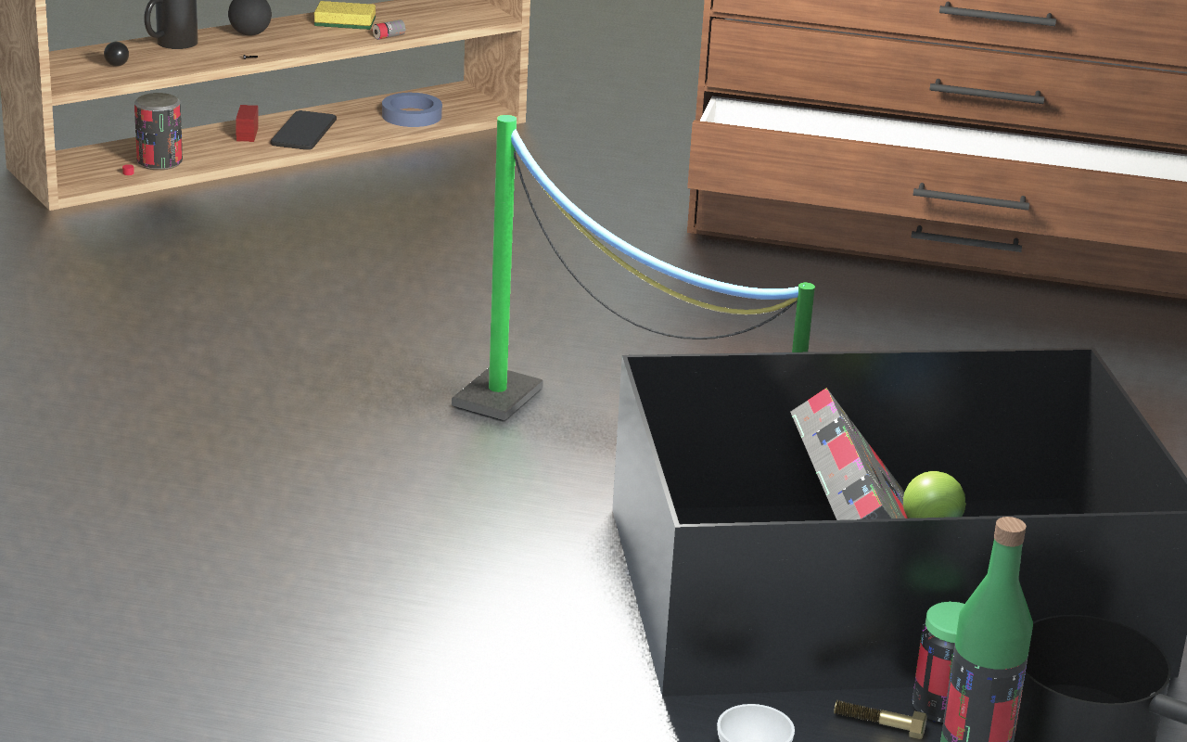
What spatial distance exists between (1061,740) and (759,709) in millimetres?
323

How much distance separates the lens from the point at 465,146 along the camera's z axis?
3924mm

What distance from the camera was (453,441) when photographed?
300.5 cm

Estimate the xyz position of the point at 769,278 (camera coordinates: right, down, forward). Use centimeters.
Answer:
(27.1, -14.3, 350.5)

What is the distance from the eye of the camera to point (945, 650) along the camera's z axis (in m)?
2.450

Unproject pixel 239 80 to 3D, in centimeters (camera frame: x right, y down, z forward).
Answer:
(-64.7, -53.2, 415.3)

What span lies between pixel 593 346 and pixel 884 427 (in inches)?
22.13

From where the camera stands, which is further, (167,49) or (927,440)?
(167,49)

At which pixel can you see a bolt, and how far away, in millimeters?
(885, 718), 2474 millimeters

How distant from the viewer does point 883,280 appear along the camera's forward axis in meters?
3.520

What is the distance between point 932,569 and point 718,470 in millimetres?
437

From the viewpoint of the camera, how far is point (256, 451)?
2.955 m

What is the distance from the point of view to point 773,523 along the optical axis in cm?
243.3

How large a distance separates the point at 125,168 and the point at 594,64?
102.2cm

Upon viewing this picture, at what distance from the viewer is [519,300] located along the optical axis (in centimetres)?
339.4

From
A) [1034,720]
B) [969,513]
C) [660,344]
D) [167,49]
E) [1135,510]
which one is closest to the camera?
[1034,720]

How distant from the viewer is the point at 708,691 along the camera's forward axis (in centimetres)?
252.3

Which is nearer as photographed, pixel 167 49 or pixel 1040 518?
pixel 1040 518
